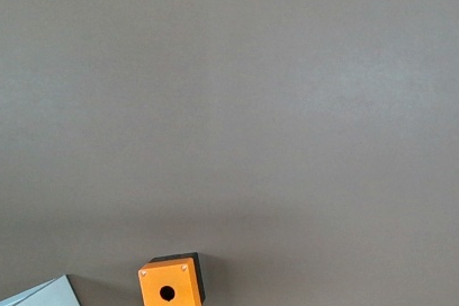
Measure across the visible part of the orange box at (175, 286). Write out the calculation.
Physical size ≈ 8.2 cm
Endpoints: (142, 292), (201, 282)
Apparent size = √((201 − 142)² + (292 − 282)²) = 60 px
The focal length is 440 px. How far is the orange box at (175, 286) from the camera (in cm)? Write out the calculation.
Distance from the camera = focal length × physical size ÷ apparent size = 440 × 8.2 ÷ 60 = 60.1 cm
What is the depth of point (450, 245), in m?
0.655
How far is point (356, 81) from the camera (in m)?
0.629
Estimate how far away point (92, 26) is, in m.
0.628
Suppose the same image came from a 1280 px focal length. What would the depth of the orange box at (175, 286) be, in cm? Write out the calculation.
Distance from the camera = focal length × physical size ÷ apparent size = 1280 × 8.2 ÷ 60 = 174.9 cm
